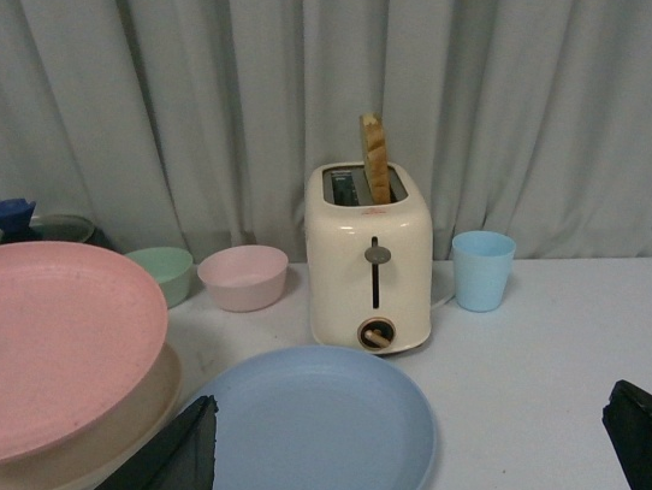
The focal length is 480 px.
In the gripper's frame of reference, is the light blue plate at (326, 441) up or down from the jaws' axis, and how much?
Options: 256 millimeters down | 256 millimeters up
256 millimeters down
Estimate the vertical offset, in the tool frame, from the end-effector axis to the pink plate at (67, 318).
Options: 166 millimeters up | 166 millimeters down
166 millimeters down
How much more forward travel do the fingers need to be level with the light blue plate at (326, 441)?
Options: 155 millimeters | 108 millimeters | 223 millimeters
223 millimeters
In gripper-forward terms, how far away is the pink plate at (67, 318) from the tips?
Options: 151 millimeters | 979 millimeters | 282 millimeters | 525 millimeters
282 millimeters
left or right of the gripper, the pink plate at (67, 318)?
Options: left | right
left
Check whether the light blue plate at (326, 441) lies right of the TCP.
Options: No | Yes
No
